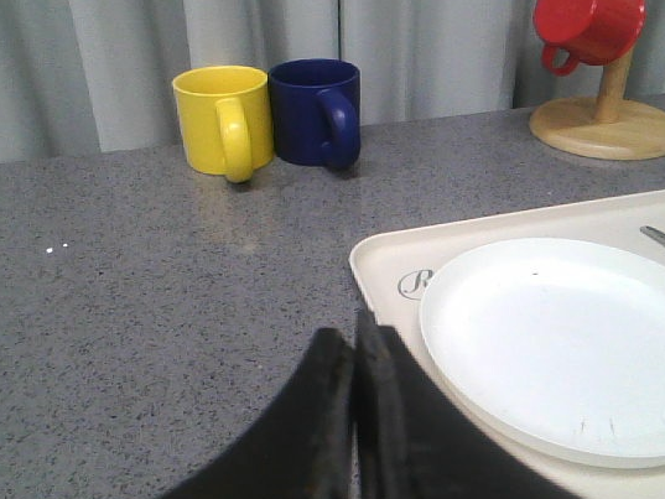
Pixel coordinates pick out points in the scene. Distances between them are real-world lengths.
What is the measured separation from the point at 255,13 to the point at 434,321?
0.398m

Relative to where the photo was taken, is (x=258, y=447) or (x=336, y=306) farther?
(x=336, y=306)

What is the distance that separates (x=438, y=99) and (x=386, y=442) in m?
0.632

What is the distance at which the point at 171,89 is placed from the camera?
641 millimetres

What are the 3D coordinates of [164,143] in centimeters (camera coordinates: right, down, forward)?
(-17.8, -11.3, 64.8)

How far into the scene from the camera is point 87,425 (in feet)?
1.097

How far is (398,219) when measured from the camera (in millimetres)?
498

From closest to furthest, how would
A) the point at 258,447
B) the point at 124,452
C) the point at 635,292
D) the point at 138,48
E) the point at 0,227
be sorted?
the point at 258,447 → the point at 124,452 → the point at 635,292 → the point at 0,227 → the point at 138,48

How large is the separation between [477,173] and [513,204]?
0.064 metres

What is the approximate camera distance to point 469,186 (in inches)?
21.34

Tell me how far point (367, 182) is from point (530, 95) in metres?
0.281

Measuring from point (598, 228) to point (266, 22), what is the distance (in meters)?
0.383

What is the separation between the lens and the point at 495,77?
26.23 inches

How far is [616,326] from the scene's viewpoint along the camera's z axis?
0.378 metres

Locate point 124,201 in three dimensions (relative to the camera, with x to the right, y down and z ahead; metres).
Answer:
(-0.182, -0.043, 0.540)

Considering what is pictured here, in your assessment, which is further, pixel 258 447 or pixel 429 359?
pixel 429 359

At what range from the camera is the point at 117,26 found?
0.573m

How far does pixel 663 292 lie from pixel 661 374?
0.220ft

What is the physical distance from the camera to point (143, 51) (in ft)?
1.961

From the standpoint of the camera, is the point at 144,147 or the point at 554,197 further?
the point at 144,147

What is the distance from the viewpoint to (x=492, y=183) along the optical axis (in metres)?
0.543

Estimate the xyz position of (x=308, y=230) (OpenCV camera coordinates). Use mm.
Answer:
(-19, -15, 489)

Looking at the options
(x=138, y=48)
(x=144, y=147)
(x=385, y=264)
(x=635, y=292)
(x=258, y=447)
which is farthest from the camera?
(x=144, y=147)
